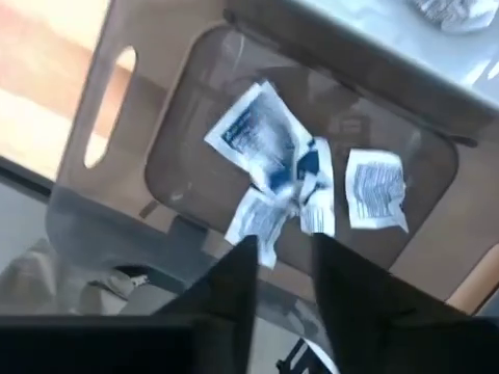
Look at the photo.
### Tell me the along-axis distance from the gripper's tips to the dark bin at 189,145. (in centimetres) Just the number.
11.2

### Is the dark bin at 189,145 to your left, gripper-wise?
Yes

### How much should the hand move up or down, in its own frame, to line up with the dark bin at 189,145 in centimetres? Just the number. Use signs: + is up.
+0.7

